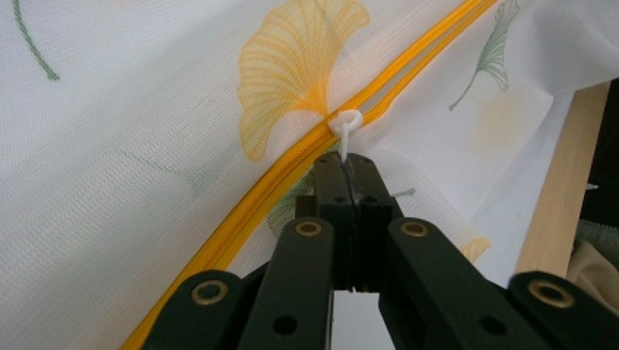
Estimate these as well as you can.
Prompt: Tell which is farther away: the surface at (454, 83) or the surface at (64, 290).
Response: the surface at (454, 83)

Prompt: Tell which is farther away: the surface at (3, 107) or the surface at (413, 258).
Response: the surface at (3, 107)

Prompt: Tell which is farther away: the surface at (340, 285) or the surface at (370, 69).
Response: the surface at (370, 69)

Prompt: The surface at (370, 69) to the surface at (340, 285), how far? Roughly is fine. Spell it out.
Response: ten centimetres

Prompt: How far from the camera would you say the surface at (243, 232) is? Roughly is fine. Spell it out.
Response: ten centimetres

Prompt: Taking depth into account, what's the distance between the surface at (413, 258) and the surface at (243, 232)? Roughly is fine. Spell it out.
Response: five centimetres

